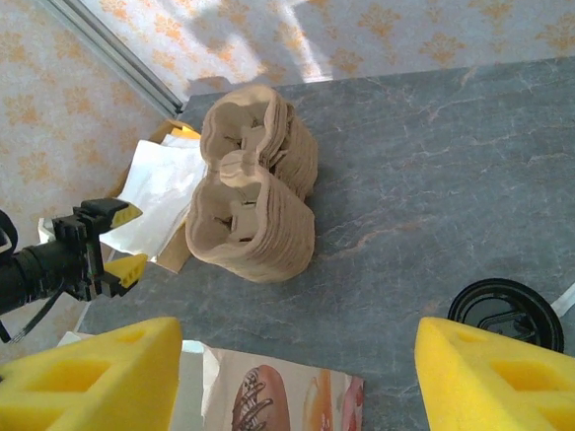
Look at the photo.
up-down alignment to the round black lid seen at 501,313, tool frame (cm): down 18
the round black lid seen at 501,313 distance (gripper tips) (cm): 33
